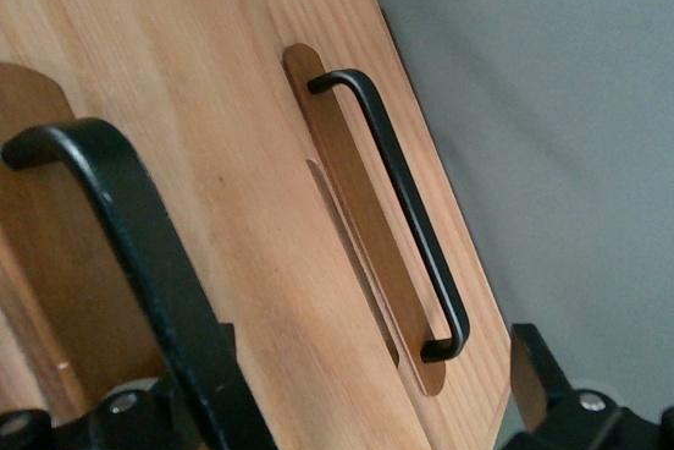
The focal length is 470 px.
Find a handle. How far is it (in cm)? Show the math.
Location: (95, 152)
Endpoints: (47, 126), (273, 439)
Size in pixels = √((273 − 47)² + (439 − 126)²) = 386 px
True size ≈ 8.9 cm
Distance from the camera = focal length × true size ÷ size in pixels = 470 × 8.9 ÷ 386 = 10.8 cm
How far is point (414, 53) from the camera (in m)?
0.361
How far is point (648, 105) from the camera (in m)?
0.304
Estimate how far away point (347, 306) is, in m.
0.218
